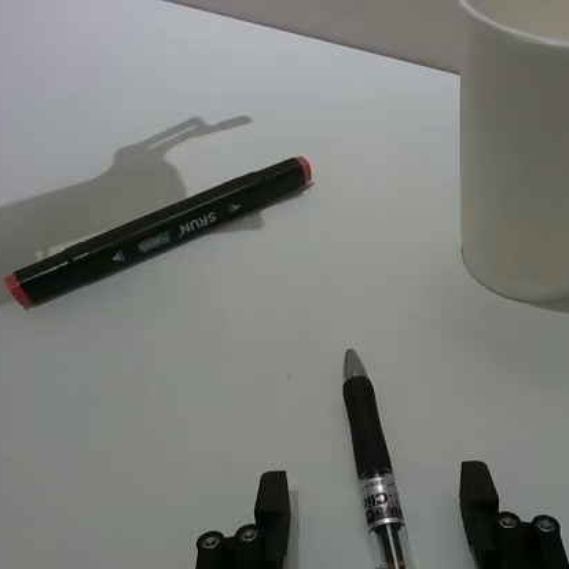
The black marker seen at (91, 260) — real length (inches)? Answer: 6.1
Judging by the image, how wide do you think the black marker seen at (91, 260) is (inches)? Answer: 0.7
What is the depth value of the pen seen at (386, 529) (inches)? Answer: 6.8
